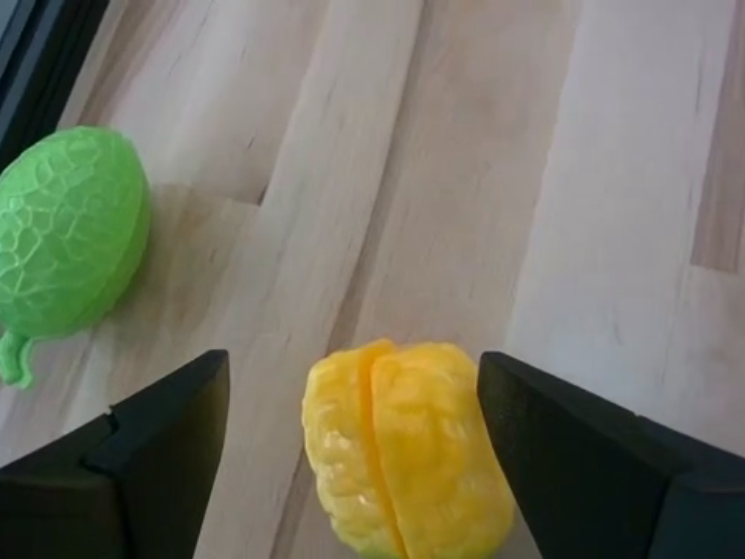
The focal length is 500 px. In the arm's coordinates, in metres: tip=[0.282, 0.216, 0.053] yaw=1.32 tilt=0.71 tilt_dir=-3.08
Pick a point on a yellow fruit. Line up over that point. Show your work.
Yellow fruit: at (410, 480)
Spot straight below the gripper: (363, 376)
Error right in the picture ≈ 0.010 m
Error up in the picture ≈ -0.023 m
Picture right, in the arm's axes = (cos(yaw), sin(yaw)) = (cos(1.32), sin(1.32)) = (0.248, 0.969)
Picture up, in the arm's axes = (-sin(yaw), cos(yaw)) = (-0.969, 0.248)
Move = error right × picture right + error up × picture up = 0.010 × (0.248, 0.969) + (-0.023) × (-0.969, 0.248) = (0.025, 0.004) m
Goal = tip + move = (0.282, 0.216) + (0.025, 0.004) = (0.307, 0.220) m
Length of the move = √(0.025² + 0.004²) = 0.025 m
Lined up already (within 0.02 m)? 0.025 ≥ 0.02, so no
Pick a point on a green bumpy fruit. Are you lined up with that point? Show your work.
Green bumpy fruit: at (62, 219)
Spot straight below the gripper: (363, 376)
Error right in the picture ≈ -0.081 m
Error up in the picture ≈ 0.044 m
Picture right, in the arm's axes = (cos(yaw), sin(yaw)) = (cos(1.32), sin(1.32)) = (0.248, 0.969)
Picture up, in the arm's axes = (-sin(yaw), cos(yaw)) = (-0.969, 0.248)
Move = error right × picture right + error up × picture up = -0.081 × (0.248, 0.969) + 0.044 × (-0.969, 0.248) = (-0.063, -0.068) m
Goal = tip + move = (0.282, 0.216) + (-0.063, -0.068) = (0.219, 0.148) m
Length of the move = √((-0.063)² + (-0.068)²) = 0.093 m
Lined up (within 0.02 m)? 0.093 ≥ 0.02, so no
